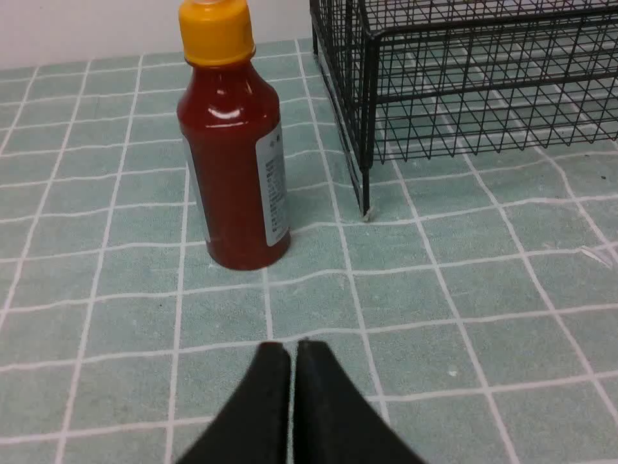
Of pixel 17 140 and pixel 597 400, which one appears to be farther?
pixel 17 140

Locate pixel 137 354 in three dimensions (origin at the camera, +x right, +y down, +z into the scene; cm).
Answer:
(-8.4, 6.0, 28.2)

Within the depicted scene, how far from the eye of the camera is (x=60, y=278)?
0.323 meters

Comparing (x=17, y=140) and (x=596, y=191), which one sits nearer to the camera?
(x=596, y=191)

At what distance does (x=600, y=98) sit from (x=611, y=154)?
83mm

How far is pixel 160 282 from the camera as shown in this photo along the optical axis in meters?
0.320

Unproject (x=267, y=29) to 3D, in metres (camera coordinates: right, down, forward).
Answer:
(-0.040, -0.192, 0.554)

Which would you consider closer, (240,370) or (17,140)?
(240,370)

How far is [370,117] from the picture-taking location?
312 millimetres

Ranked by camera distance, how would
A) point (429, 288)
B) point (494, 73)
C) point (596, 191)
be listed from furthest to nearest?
point (494, 73)
point (596, 191)
point (429, 288)

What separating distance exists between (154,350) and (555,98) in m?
0.363

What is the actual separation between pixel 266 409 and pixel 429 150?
35.2 cm

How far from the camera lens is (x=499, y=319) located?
0.299 m

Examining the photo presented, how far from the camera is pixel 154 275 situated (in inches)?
12.78

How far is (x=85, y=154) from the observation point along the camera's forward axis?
16.55 inches

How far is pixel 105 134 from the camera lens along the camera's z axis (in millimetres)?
442

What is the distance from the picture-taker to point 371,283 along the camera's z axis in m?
0.318

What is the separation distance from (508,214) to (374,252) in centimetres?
8.9

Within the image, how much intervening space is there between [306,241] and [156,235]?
92mm

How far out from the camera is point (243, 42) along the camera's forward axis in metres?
0.241

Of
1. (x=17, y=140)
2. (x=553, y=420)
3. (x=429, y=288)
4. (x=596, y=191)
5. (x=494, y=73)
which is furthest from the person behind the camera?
(x=494, y=73)

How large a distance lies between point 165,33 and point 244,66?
32.4 cm

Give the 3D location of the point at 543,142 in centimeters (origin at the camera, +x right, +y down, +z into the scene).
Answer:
(16.4, -6.3, 41.9)
